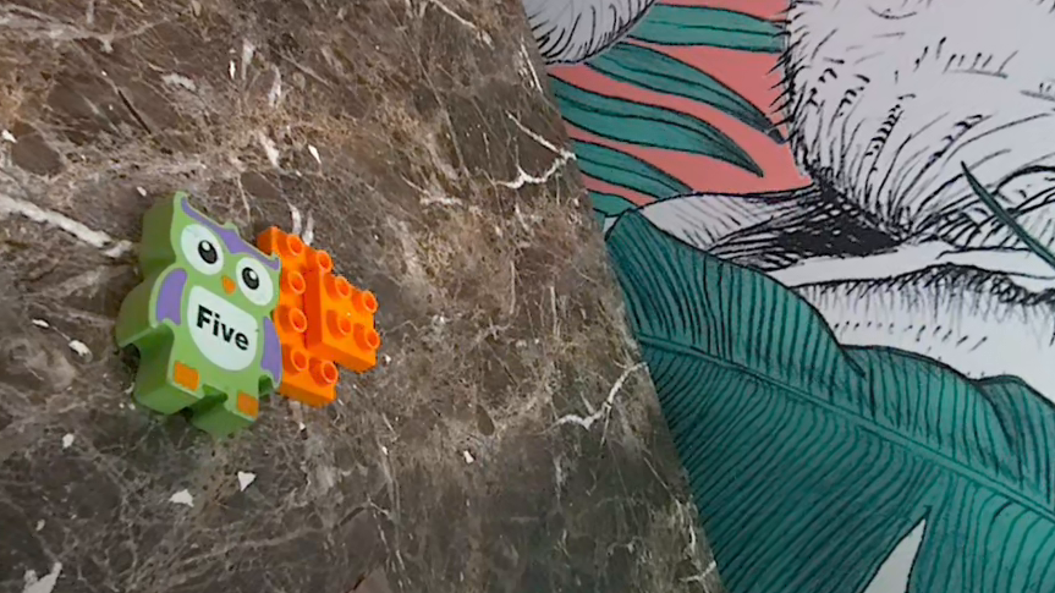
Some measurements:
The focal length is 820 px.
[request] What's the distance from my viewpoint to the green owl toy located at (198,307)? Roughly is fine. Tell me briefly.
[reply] Looks like 275 mm.
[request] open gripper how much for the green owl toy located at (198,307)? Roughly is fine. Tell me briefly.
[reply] Around 51 mm, I'd say.
